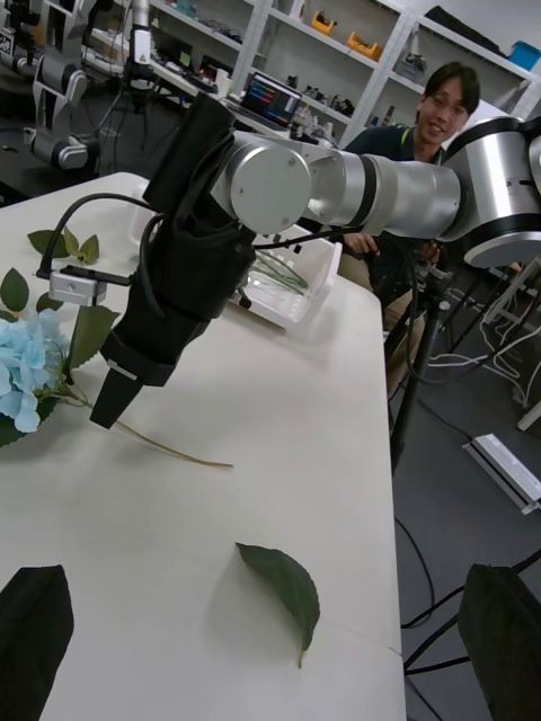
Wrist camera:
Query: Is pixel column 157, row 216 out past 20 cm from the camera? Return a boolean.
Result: true
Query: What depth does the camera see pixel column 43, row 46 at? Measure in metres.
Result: around 2.088 m
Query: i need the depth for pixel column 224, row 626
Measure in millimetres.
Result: around 365 mm
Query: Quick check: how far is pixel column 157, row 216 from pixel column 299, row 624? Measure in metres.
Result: around 0.376 m
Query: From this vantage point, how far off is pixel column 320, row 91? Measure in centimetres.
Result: around 536.4 cm
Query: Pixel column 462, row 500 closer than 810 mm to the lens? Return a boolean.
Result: false
